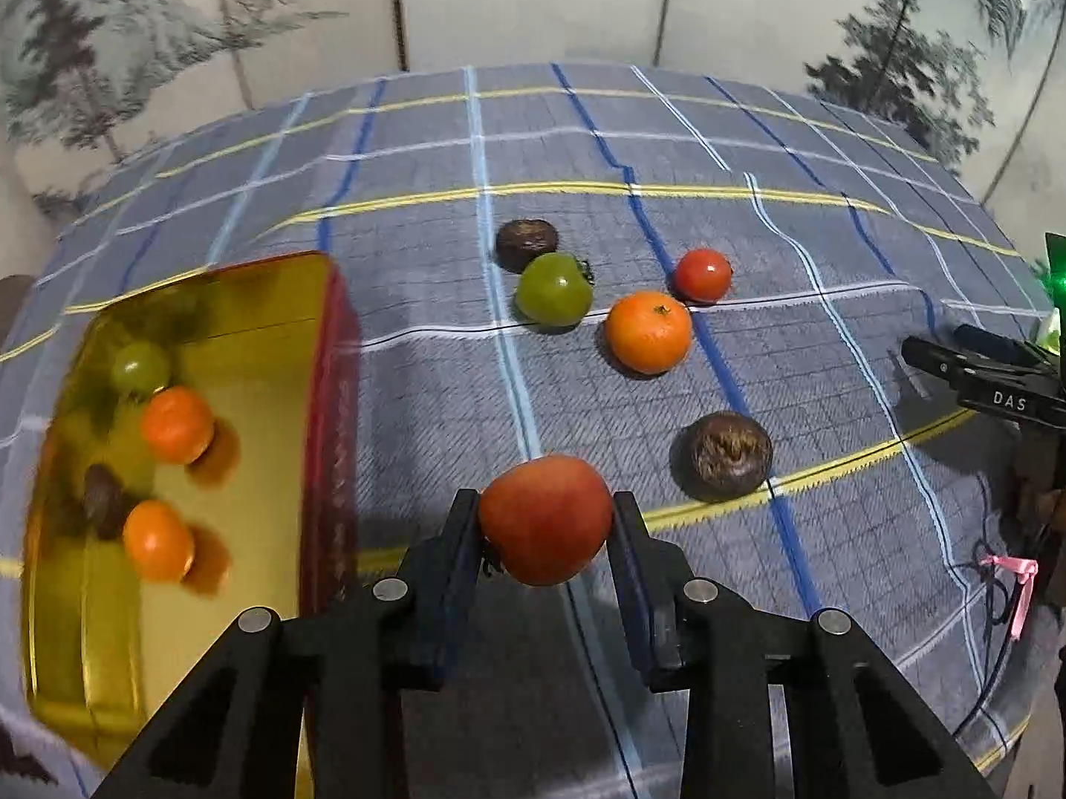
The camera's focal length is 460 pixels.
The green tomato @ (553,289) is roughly 3.7 cm across.
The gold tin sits 20.3 cm from the camera.
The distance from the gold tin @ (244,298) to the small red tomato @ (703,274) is 24.6 cm.
